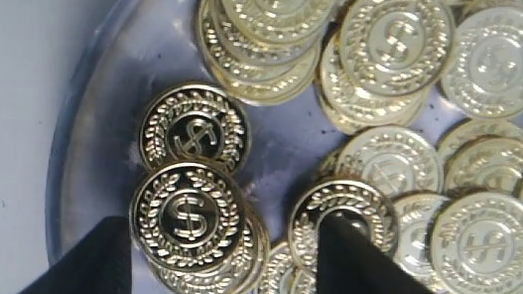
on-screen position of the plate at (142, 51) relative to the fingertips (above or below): above
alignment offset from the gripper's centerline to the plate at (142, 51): 23 mm left, then 42 mm up
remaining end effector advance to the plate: 34 mm
